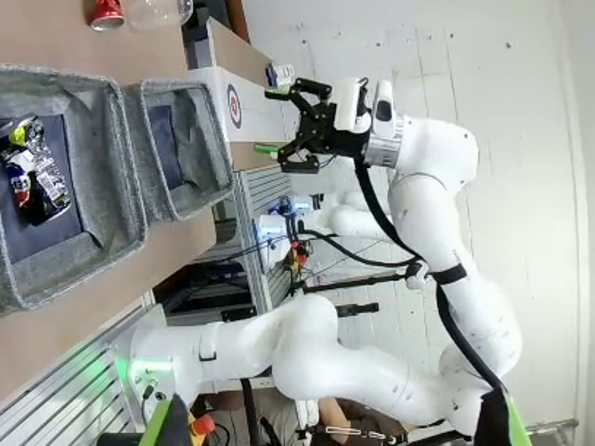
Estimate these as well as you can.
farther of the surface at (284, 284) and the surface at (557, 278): the surface at (557, 278)
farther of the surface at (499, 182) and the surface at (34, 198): the surface at (499, 182)
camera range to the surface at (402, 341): 3.71 m
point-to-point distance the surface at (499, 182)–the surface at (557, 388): 1.65 m
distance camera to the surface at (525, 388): 3.64 m
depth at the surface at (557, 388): 3.60 m
